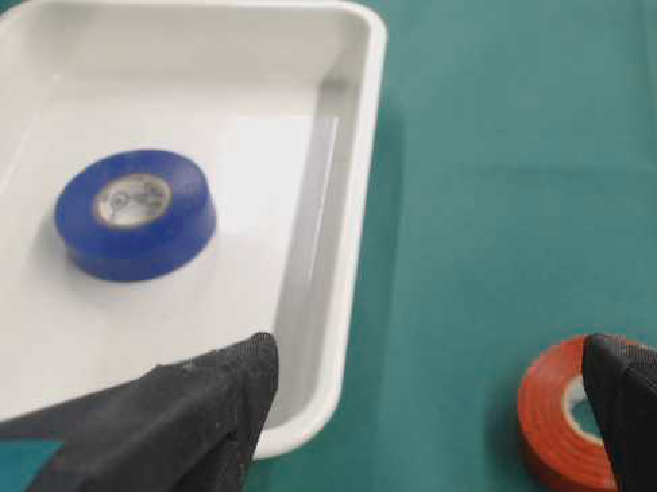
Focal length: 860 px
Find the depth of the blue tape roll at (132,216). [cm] I'd say 43.4 cm.
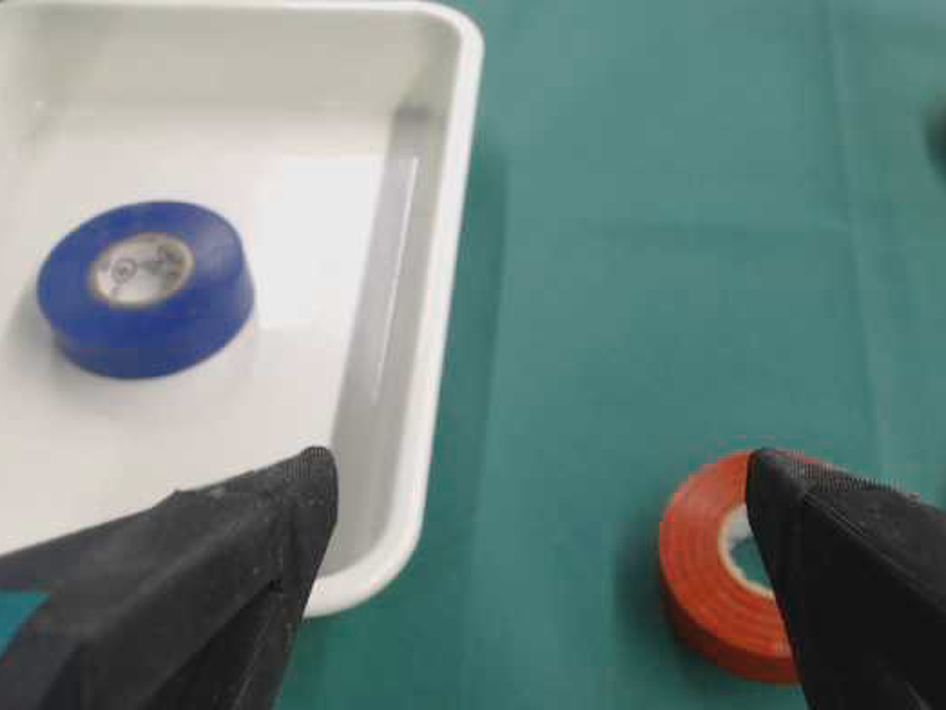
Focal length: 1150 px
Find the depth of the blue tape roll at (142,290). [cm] I'd say 43.5 cm.
